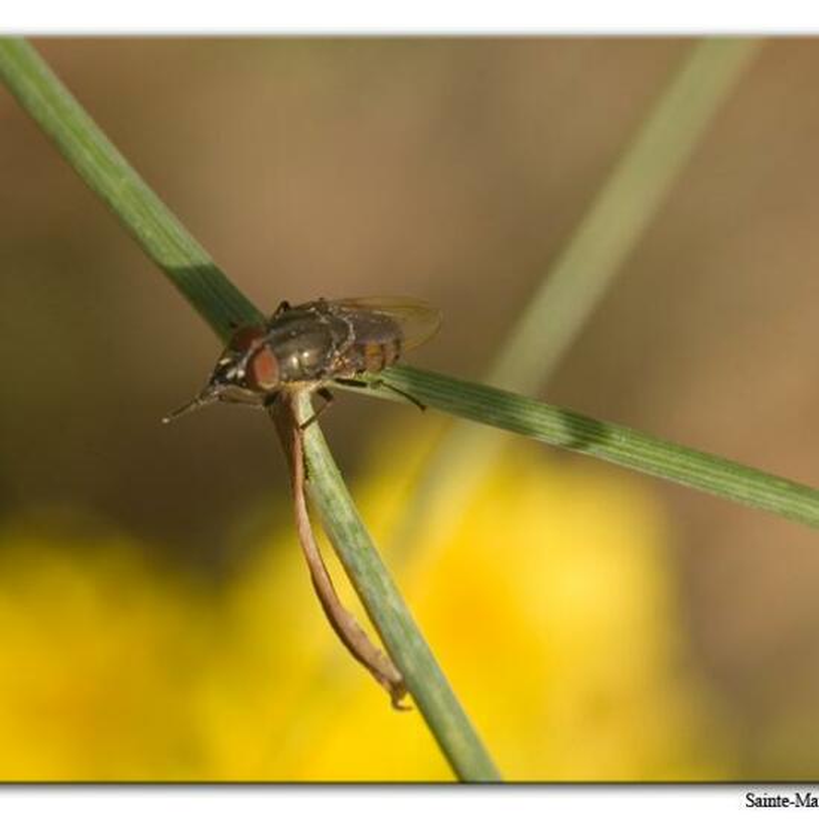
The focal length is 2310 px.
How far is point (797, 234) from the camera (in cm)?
8.7
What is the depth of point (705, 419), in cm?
8.9
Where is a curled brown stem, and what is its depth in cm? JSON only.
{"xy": [320, 568], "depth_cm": 6.6}
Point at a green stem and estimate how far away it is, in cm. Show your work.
Pixel: (392, 612)
Endpoints: (300, 398), (478, 779)
Apparent size = √((478 - 300)² + (779 - 398)²) = 421 px
Physical size ≈ 1.2 cm
Distance from the camera = focal length · physical size / apparent size = 2310 · 1.2 / 421 = 6.6 cm
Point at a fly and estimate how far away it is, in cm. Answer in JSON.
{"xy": [316, 349], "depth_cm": 6.9}
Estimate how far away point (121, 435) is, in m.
0.087
